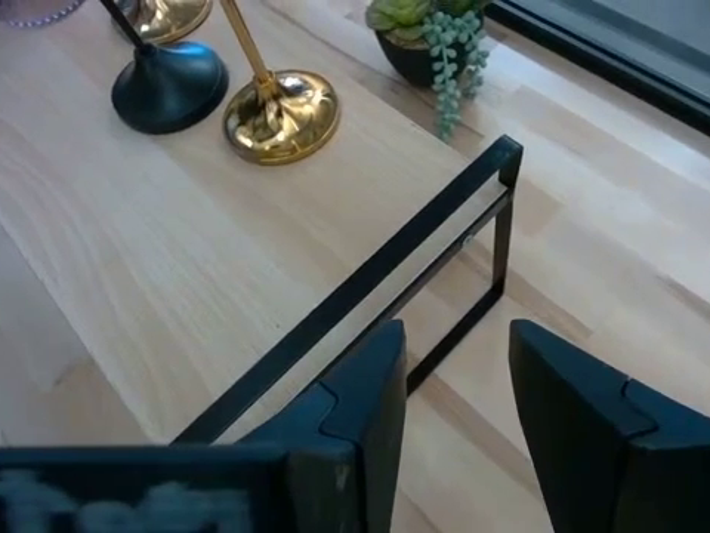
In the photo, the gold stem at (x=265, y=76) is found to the left of the gripper.
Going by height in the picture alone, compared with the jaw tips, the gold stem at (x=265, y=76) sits higher.
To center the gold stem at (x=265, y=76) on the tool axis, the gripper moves 92 mm to the left and 59 mm up.
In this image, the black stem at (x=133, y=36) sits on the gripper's left.
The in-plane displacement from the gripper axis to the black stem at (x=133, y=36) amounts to 171 mm to the left and 80 mm up.
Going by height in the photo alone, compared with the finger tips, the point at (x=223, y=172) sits higher.
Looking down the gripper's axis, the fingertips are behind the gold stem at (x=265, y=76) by 171 mm.
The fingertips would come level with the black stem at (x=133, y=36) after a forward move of 196 mm.
